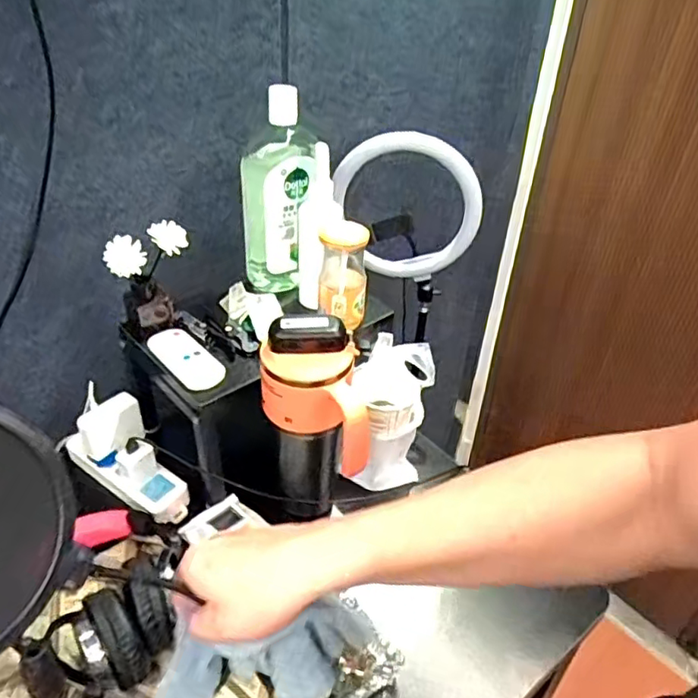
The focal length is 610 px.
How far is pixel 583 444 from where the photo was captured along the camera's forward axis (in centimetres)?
41.8

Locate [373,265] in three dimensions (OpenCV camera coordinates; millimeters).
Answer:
(43, -143, 1046)

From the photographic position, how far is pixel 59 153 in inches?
27.54

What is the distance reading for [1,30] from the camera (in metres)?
0.60

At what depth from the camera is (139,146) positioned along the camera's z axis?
76.2cm

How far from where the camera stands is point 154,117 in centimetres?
75.5

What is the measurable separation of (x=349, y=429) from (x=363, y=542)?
0.23m

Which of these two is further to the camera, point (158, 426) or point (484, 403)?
point (484, 403)

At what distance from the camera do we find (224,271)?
948 mm

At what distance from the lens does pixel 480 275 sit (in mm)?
1476

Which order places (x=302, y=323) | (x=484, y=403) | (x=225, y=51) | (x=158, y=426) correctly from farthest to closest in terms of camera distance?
(x=484, y=403) → (x=158, y=426) → (x=225, y=51) → (x=302, y=323)

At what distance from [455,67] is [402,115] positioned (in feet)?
0.49

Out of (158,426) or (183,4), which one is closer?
(183,4)

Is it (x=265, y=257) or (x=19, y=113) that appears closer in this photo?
(x=19, y=113)

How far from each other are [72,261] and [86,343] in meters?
0.13

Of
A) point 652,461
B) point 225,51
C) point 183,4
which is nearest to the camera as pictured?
point 652,461

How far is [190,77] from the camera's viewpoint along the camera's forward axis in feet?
2.47

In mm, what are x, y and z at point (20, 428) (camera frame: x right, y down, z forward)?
(-181, 44, 335)

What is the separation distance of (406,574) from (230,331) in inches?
17.05

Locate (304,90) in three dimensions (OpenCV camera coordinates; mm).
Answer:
(-66, -387, 907)

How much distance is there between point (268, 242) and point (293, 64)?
0.27 metres

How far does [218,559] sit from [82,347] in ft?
1.82

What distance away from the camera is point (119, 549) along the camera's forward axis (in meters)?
0.71
